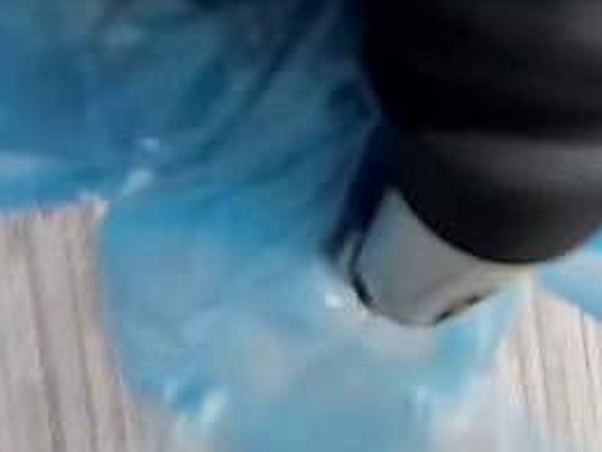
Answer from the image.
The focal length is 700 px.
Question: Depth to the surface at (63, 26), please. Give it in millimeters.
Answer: 83

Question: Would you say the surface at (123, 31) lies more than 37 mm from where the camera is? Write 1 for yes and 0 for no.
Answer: 1

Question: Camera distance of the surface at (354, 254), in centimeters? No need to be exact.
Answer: 10

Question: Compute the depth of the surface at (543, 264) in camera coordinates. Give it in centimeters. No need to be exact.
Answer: 7

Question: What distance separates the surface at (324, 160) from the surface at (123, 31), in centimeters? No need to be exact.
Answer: 3

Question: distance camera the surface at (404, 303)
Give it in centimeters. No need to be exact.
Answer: 9

